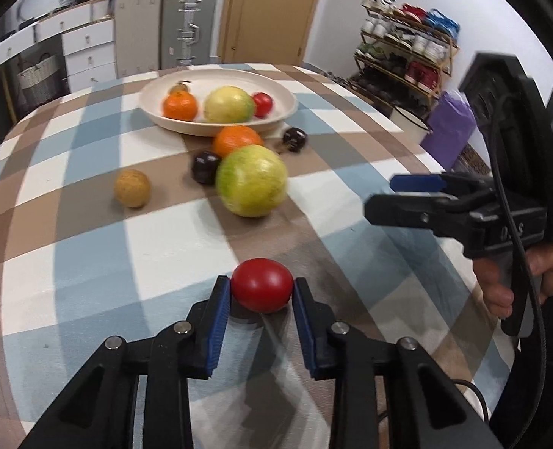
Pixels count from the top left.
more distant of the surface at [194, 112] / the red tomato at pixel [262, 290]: the surface at [194, 112]
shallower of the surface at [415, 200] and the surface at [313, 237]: the surface at [415, 200]
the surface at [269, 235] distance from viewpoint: 19.5 centimeters
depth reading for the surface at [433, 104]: 128.2 centimeters
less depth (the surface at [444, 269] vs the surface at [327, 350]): the surface at [327, 350]
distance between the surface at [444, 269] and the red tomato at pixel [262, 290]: 23.5 centimeters
